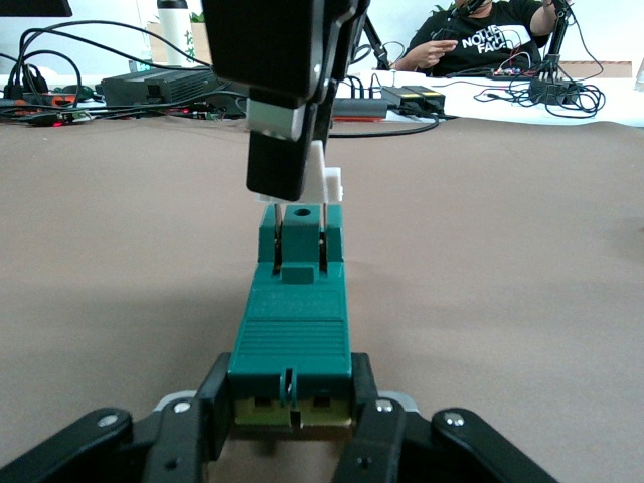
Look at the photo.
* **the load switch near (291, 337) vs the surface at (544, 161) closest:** the load switch near (291, 337)
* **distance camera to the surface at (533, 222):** 297 mm
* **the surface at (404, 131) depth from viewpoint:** 536 mm
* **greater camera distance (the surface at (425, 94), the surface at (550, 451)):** the surface at (425, 94)
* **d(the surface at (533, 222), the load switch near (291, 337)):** 235 mm
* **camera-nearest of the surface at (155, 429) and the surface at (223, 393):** the surface at (155, 429)
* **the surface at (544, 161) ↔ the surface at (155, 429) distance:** 458 mm
